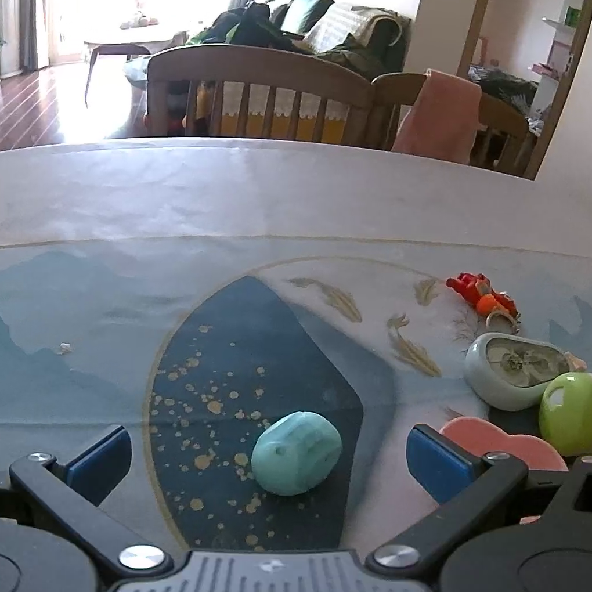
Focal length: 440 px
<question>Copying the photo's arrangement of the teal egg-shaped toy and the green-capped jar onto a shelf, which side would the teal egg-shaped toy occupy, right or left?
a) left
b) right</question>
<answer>a) left</answer>
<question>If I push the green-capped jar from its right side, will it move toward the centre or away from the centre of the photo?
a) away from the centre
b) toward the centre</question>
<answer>b) toward the centre</answer>
